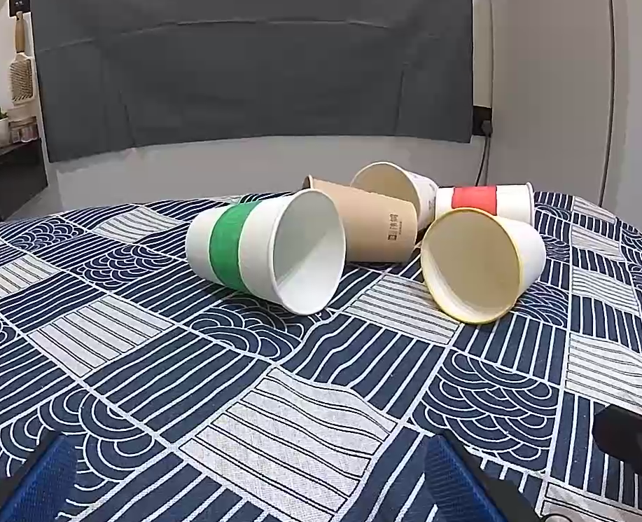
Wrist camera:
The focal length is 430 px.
[INFO] depth order the point at 290,393 vs the point at 61,80 - farther: the point at 61,80
[INFO] the point at 605,335 camera distance: 26.8 cm
[INFO] nearest pick (the point at 91,450, the point at 613,294): the point at 91,450
[INFO] measured distance the point at 290,393 to the point at 60,113: 103.6 cm
[INFO] distance between the point at 61,80 and the point at 605,335: 115.0 cm
[INFO] relative depth the point at 60,113 wrt the point at 195,231: 61.1 cm
